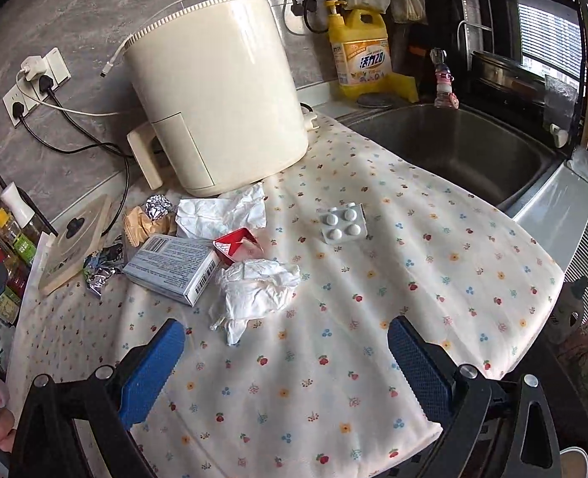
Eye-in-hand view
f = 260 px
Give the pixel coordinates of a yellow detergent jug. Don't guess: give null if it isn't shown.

(x=363, y=51)

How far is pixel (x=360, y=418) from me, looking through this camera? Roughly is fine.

Approx. 134 millimeters

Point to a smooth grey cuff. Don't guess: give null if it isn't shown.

null

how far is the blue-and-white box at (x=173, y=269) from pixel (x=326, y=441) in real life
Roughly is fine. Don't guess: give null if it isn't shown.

Approx. 201 millimeters

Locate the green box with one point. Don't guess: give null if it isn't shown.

null

